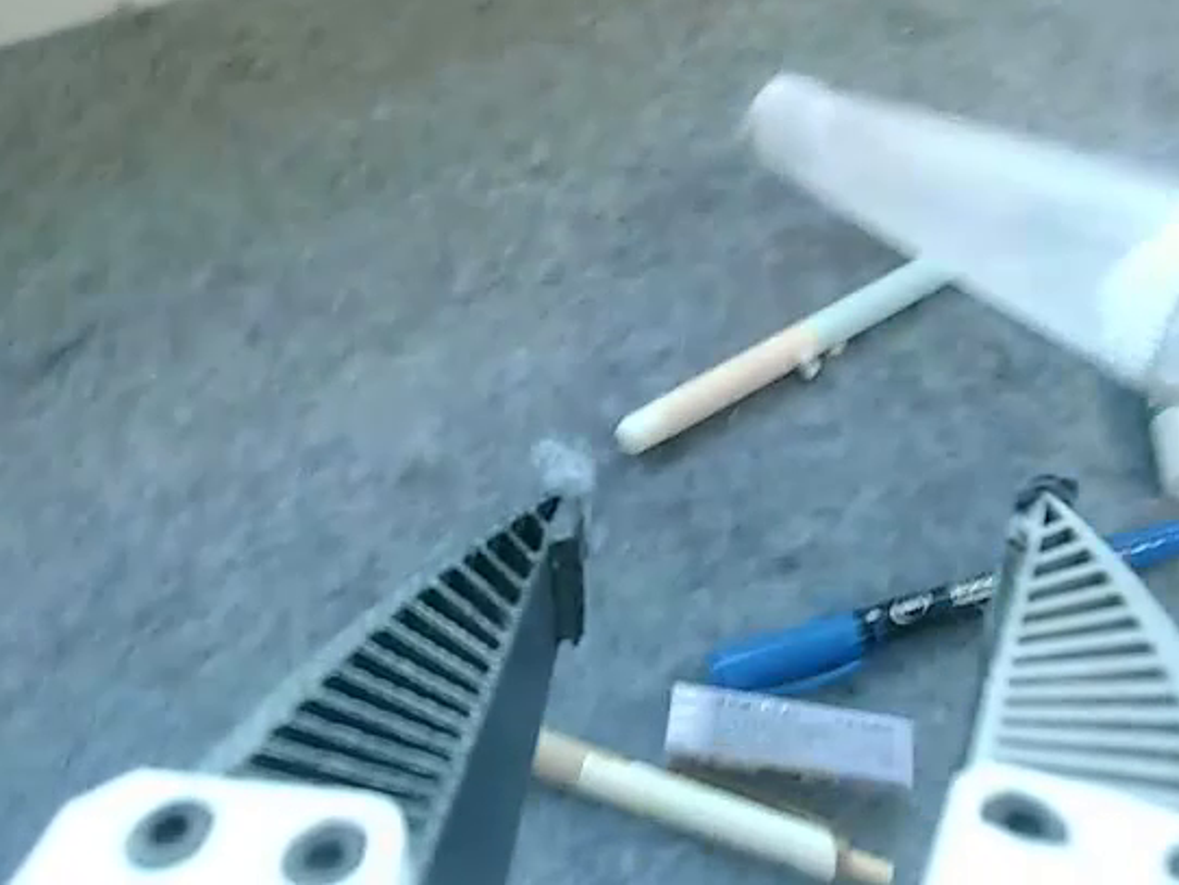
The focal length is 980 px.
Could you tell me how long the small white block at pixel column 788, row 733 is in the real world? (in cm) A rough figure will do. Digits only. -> 6
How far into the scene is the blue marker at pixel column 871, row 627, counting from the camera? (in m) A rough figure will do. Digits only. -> 0.26
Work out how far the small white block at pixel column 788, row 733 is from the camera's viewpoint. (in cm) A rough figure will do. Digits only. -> 24
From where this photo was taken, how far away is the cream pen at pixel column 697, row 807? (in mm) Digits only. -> 239
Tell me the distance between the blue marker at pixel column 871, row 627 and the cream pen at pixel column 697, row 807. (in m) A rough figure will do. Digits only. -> 0.07
